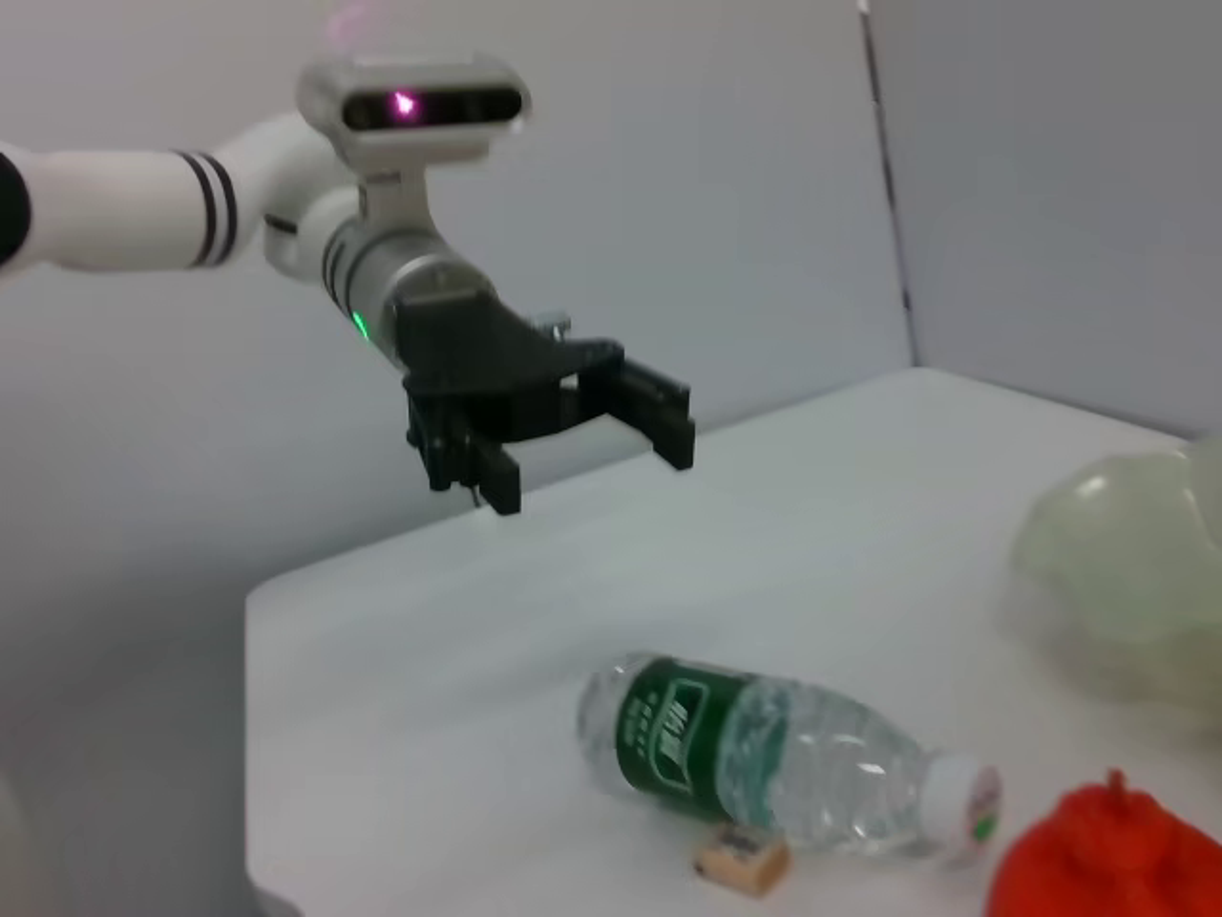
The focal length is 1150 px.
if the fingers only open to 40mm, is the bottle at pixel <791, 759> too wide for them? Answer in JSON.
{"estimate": true}

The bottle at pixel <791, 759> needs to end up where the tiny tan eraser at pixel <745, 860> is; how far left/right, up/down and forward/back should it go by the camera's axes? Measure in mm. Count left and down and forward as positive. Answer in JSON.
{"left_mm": 18, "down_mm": 38, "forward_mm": -1}

